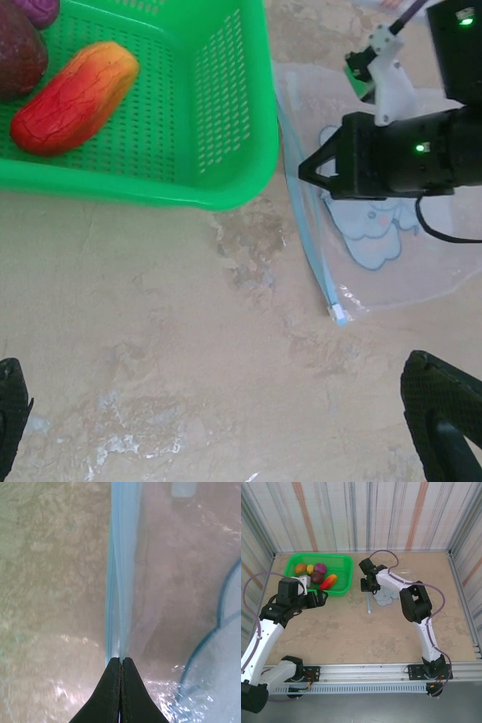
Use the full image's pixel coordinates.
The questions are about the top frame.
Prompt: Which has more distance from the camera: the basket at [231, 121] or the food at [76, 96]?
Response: The basket is further.

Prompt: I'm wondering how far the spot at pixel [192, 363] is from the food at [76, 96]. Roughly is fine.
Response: They're about 9 inches apart.

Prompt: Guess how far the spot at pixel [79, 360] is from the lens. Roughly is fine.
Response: 11 inches from the camera.

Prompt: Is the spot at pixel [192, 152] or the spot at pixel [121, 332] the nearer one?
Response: The spot at pixel [121, 332] is in front.

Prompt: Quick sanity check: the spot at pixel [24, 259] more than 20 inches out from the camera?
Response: No.

